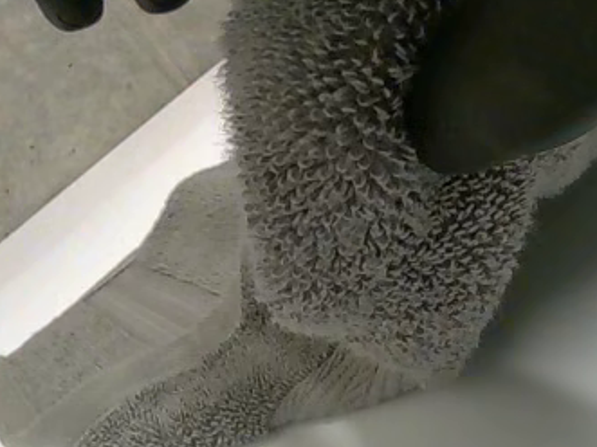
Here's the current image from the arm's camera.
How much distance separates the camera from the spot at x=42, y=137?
The depth of the spot at x=42, y=137 is 70.2 cm.
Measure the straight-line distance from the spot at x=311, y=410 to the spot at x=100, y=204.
The direct distance between the spot at x=311, y=410 and the spot at x=100, y=204 works out to 42.7 cm.
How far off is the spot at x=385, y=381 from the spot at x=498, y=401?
Going straight from the spot at x=498, y=401 to the spot at x=385, y=381 covers 3.5 cm.
